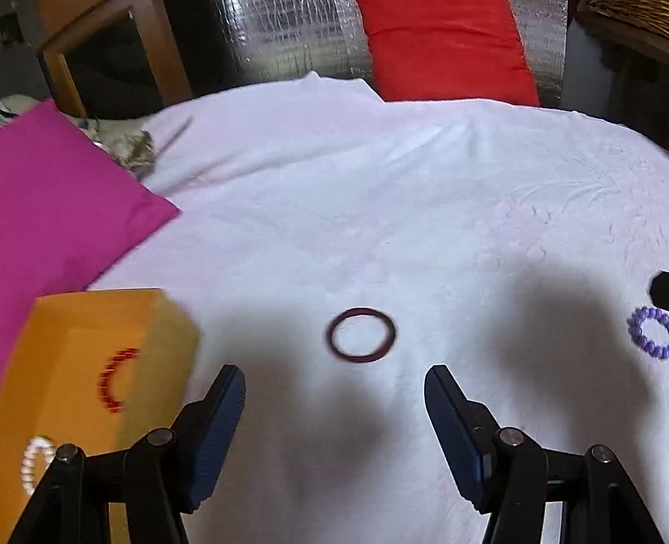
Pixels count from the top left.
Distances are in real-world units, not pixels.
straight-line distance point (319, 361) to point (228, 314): 9.7cm.
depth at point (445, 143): 44.6cm.
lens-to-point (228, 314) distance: 28.2cm.
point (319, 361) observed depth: 23.9cm.
